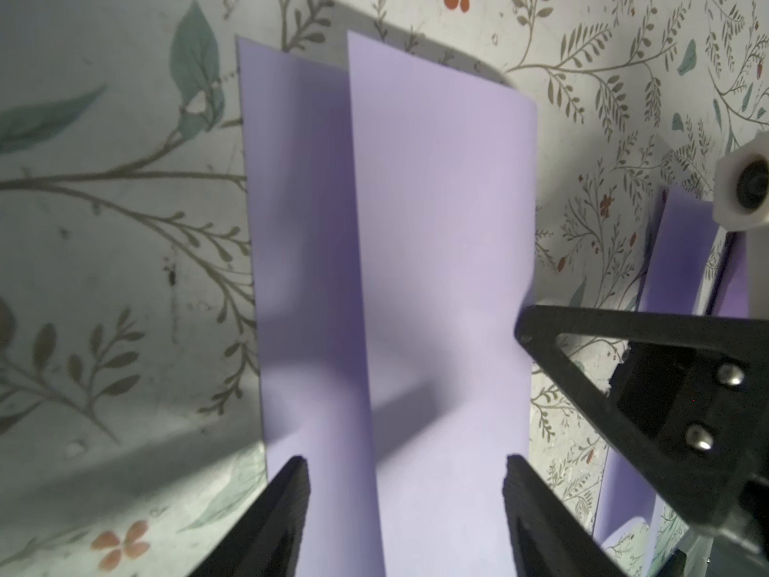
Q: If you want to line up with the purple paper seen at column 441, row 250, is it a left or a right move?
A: Right
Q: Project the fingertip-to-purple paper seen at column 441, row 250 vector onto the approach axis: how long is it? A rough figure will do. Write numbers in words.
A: Five centimetres
